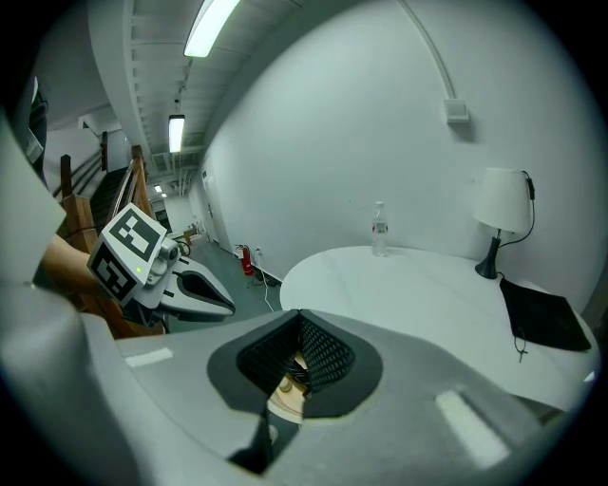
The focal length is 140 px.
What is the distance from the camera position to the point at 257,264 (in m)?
1.98

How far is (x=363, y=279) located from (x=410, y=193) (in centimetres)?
42.2

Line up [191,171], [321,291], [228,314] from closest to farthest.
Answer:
[228,314] → [321,291] → [191,171]

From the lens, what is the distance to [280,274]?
158.2 centimetres

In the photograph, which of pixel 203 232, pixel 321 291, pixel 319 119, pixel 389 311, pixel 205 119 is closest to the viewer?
pixel 389 311

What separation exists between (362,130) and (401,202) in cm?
38.0

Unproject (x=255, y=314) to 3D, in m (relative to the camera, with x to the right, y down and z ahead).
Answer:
(-0.463, 0.742, 1.313)

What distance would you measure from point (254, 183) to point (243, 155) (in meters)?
0.36

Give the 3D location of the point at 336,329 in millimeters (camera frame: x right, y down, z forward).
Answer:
(20, 50, 72)

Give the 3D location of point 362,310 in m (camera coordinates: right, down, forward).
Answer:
(0.158, 0.183, 0.336)

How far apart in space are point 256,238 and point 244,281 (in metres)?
0.68

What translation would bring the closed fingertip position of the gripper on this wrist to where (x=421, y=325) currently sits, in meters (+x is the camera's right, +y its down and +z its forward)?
(0.283, 0.143, 0.141)

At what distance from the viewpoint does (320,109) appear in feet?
2.08

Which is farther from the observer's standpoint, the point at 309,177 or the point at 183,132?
the point at 183,132

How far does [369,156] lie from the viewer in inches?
22.75

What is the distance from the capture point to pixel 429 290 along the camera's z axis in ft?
1.09

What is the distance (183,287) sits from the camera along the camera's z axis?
0.549ft

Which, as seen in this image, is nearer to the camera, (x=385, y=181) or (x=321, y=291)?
(x=321, y=291)

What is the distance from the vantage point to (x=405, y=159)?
1.568 feet

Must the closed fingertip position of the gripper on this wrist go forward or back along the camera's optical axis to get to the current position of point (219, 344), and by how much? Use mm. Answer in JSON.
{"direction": "back", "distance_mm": 53}

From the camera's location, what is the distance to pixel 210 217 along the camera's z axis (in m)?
3.21

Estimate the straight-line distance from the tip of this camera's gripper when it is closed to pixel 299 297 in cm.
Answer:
34.4

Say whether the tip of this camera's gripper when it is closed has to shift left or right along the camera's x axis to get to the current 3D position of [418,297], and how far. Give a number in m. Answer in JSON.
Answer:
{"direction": "right", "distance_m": 0.335}

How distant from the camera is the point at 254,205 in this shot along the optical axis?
4.893 ft

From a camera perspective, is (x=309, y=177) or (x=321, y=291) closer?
(x=321, y=291)

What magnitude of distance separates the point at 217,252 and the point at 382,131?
3772 millimetres

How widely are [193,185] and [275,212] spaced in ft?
14.41
